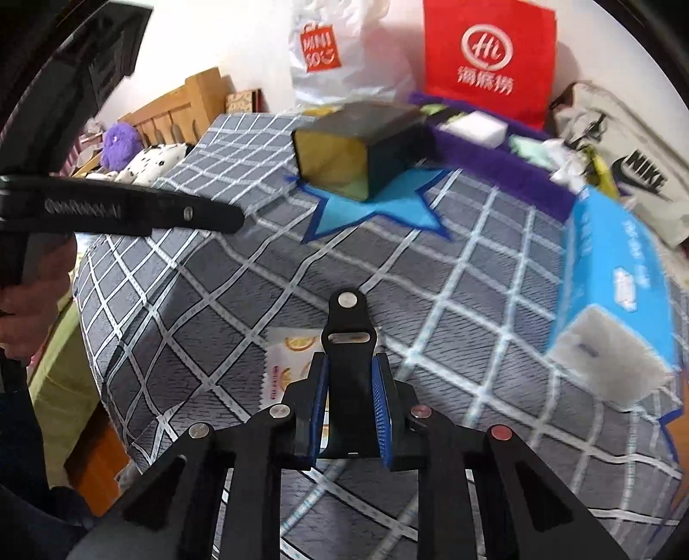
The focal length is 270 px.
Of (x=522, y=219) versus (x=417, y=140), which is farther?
(x=417, y=140)

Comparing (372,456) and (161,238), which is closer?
(372,456)

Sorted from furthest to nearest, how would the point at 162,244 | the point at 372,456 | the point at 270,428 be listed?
the point at 162,244, the point at 372,456, the point at 270,428

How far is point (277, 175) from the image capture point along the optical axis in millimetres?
251

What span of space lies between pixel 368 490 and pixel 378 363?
62 millimetres

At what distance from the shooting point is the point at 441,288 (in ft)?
0.52

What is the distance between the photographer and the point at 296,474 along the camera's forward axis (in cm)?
10.3

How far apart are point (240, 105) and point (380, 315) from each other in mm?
905

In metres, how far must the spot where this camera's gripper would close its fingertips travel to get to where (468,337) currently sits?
0.07

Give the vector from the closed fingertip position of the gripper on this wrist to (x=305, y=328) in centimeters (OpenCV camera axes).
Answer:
(-2.6, -1.7, 1.8)

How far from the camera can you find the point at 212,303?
6.26 inches

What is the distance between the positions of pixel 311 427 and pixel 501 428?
0.06 meters

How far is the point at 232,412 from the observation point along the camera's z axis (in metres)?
0.12

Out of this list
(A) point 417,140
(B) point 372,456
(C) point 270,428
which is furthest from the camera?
(A) point 417,140

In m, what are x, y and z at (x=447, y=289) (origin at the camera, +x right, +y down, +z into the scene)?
(0.060, -0.002, 0.157)

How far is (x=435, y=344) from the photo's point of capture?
0.14 meters

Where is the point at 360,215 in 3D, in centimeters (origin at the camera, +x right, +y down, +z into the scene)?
(0.8, -6.3, 20.8)

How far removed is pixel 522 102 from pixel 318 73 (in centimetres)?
36.2

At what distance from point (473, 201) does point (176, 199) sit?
228 mm

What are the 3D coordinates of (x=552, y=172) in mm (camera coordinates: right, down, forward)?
(270, -161, 250)

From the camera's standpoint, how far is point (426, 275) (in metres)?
0.16

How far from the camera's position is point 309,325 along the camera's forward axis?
0.487 feet

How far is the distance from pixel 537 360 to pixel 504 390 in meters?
0.03

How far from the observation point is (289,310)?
0.511 ft

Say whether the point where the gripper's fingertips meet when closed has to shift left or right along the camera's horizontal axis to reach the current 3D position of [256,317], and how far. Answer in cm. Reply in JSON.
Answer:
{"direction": "left", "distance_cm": 5.8}

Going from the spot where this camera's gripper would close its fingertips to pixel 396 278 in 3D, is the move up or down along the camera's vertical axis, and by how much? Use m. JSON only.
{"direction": "up", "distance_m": 0.045}

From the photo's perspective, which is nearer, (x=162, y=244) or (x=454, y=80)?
(x=162, y=244)
